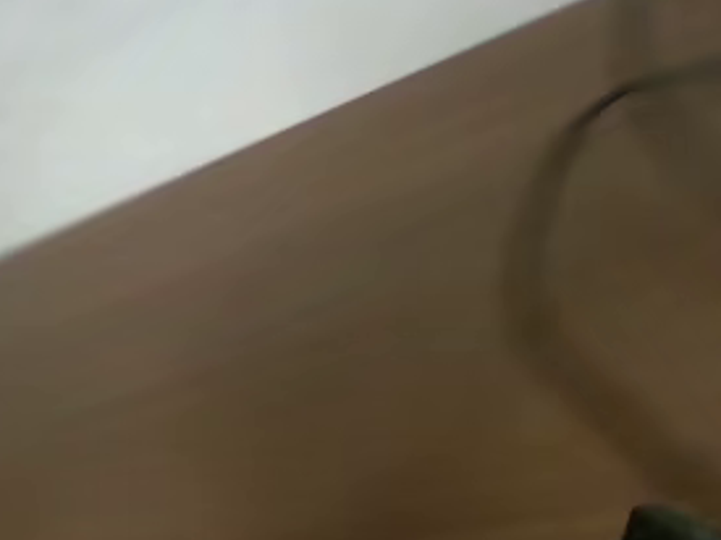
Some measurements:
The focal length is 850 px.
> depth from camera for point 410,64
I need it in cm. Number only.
60.6
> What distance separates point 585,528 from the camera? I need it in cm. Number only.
28.7
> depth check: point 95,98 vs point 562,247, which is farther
point 95,98
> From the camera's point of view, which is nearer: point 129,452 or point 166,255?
point 129,452
